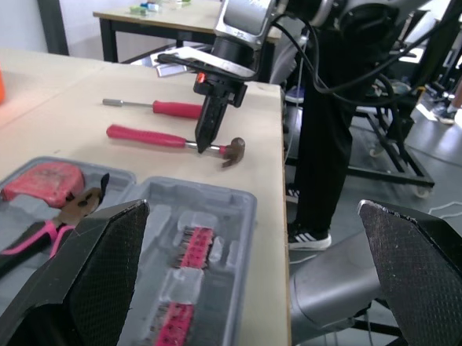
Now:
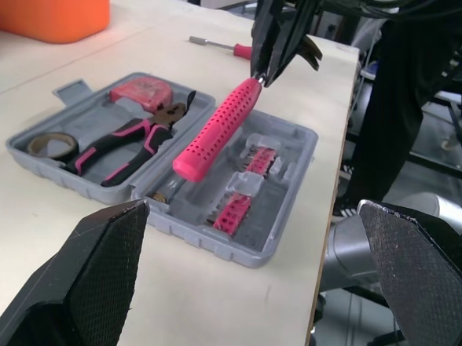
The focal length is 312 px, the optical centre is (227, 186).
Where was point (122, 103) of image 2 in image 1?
[20, 202]
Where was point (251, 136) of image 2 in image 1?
[182, 215]
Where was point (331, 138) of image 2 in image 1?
[271, 194]
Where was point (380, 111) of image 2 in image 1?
[311, 137]
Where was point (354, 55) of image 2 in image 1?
[276, 92]
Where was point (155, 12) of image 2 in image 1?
[63, 75]
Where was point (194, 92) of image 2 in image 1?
[108, 175]
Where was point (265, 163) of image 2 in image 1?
[203, 250]
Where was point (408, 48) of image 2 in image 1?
[323, 76]
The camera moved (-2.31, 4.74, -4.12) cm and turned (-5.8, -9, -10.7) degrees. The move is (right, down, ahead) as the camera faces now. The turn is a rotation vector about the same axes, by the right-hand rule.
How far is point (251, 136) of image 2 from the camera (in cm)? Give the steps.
Match in image 1: (182, 215)
Lens distortion: small
Without the rotation = (182, 215) rotated by (5.8, 9, 10.7) degrees = (230, 179)
Shift in y = 179 − 136 = 43 px
Pixels from centre = 179 − 186 = -7 px
Depth = (focal length × move down − pixels from centre × move ahead) / shift = (312 × 4.74 − (-7) × (-4.12)) / 43 = (1478.88 − 28.84) / 43 = 1450.04 / 43 = 33.7 cm
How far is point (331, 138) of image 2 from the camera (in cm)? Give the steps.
Match in image 1: (271, 194)
Lens distortion: small
Without the rotation = (271, 194) rotated by (5.8, 9, 10.7) degrees = (323, 175)
Shift in y = 175 − 138 = 37 px
Pixels from centre = 175 − 186 = -11 px
Depth = (focal length × move down − pixels from centre × move ahead) / shift = (312 × 4.74 − (-11) × (-4.12)) / 37 = (1478.88 − 45.32) / 37 = 1433.56 / 37 = 38.7 cm
